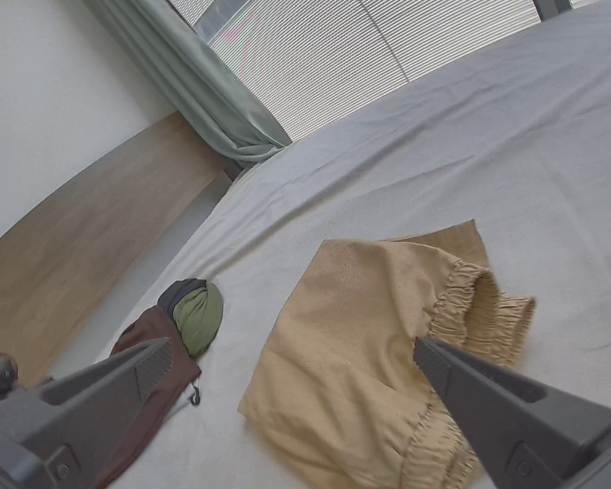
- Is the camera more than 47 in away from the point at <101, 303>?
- no
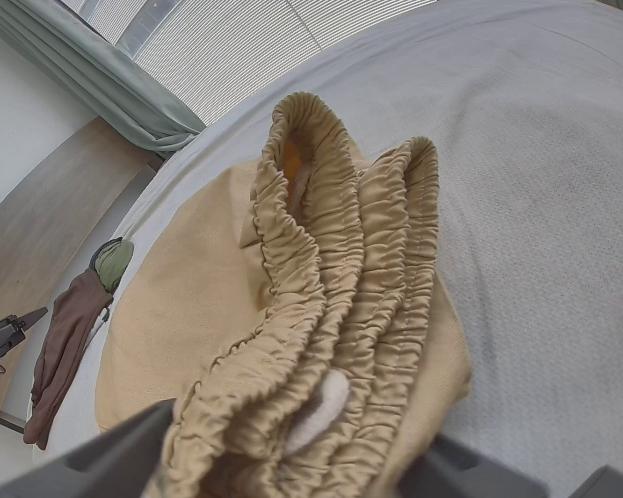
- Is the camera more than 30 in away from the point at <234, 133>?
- no
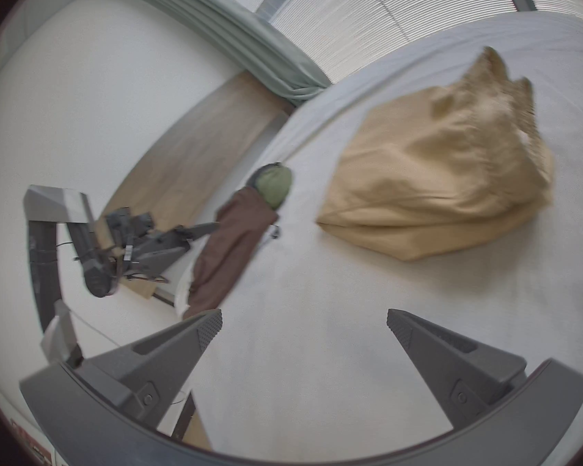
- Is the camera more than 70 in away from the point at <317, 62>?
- no
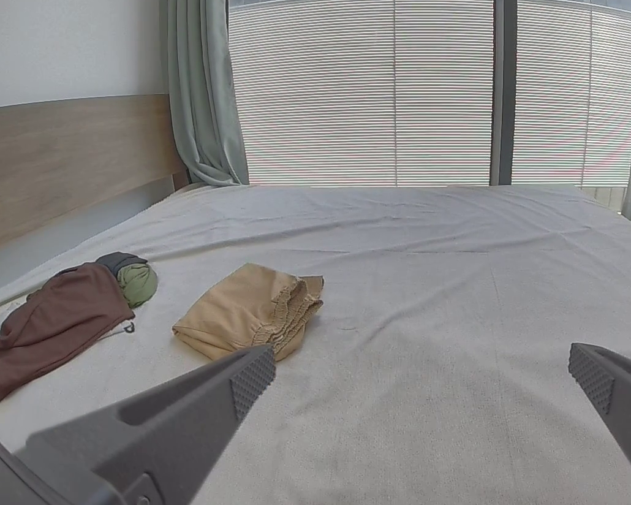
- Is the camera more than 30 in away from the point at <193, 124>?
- yes
